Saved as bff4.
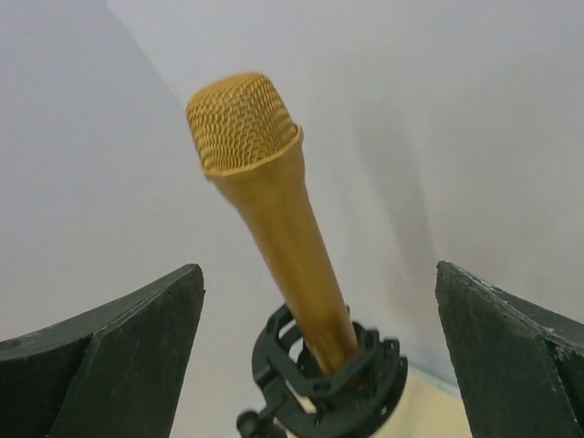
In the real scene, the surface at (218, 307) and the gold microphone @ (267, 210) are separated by 33 cm, point to point.
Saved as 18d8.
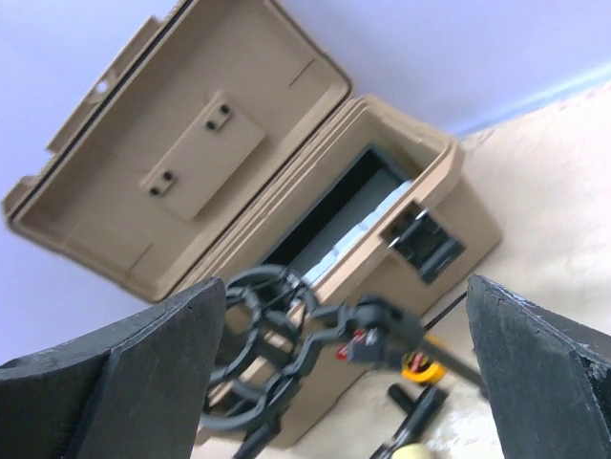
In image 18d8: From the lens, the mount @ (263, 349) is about 21 cm away.
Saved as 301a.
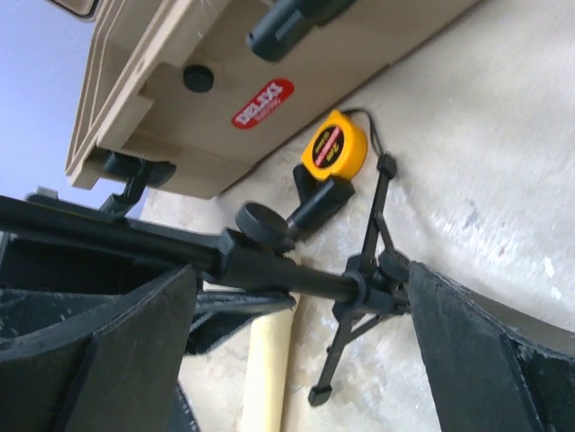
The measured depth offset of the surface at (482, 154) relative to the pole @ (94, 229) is 12 cm.
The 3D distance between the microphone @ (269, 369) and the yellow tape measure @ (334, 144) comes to 20 cm.
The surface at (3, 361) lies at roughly 5 cm from the camera.
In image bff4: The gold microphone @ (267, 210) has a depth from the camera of 18 cm.
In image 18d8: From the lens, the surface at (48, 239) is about 58 cm away.
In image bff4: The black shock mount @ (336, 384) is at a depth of 22 cm.
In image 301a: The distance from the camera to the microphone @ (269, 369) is 32 cm.
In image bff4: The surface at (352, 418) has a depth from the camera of 22 cm.
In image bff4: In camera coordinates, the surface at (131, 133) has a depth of 38 cm.
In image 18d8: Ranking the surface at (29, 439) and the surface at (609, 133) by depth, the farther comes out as the surface at (609, 133).
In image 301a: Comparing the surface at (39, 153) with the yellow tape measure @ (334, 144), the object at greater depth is the surface at (39, 153).
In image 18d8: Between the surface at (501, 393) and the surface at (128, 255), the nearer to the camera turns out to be the surface at (501, 393).
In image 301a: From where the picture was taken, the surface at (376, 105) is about 33 cm away.
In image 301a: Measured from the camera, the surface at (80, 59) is 69 cm away.
